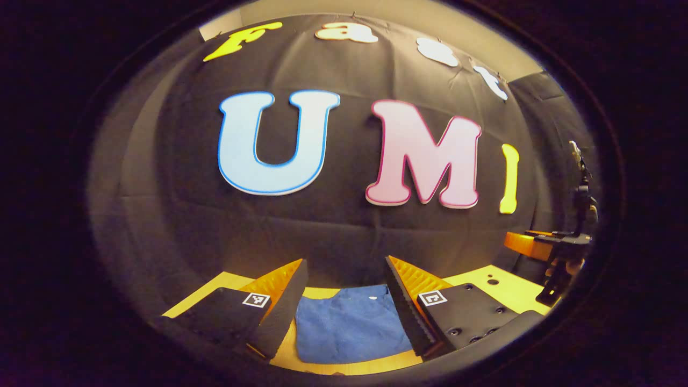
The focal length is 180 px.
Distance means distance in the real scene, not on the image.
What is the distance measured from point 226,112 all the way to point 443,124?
0.615 m

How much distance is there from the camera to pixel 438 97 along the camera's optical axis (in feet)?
1.188

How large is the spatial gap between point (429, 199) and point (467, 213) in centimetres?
15.6

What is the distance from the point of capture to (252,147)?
36.4cm

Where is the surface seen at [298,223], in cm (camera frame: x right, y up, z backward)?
(-11.4, -7.3, -42.6)

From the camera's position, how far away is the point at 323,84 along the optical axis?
0.354 meters

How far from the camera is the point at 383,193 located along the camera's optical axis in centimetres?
41.4

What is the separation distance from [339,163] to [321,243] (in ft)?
0.787

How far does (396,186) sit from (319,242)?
25.8cm

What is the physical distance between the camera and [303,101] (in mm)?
356

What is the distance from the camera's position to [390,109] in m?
0.374

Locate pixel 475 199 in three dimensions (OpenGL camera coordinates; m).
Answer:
(0.400, -0.005, -0.406)

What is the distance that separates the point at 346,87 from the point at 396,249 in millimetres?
517

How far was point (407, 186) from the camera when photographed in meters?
0.410

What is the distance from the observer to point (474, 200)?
0.406 metres

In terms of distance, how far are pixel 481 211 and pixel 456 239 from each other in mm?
138

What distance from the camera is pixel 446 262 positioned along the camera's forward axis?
17.41 inches

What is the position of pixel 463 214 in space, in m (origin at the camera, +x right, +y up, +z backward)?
(0.358, -0.054, -0.420)
